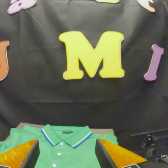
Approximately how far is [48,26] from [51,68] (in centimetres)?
28.8

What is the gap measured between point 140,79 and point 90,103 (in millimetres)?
367

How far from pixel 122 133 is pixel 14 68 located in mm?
931

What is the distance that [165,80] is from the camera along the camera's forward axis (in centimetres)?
67.4

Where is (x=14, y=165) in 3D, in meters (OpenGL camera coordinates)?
(-0.057, -0.079, -0.058)

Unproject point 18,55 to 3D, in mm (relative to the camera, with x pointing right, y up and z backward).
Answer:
(-371, 205, -574)

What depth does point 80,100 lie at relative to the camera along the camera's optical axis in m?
0.676

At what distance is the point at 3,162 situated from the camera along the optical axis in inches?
2.26

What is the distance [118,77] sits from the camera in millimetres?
642

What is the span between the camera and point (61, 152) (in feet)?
0.738

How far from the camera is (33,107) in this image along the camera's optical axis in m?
0.672

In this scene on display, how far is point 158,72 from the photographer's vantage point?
0.665m

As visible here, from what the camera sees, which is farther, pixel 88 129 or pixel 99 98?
pixel 99 98

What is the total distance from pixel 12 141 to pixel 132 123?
79.2cm

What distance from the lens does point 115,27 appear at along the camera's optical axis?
1.816ft

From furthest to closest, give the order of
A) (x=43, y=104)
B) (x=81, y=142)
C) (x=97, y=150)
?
(x=43, y=104) → (x=81, y=142) → (x=97, y=150)
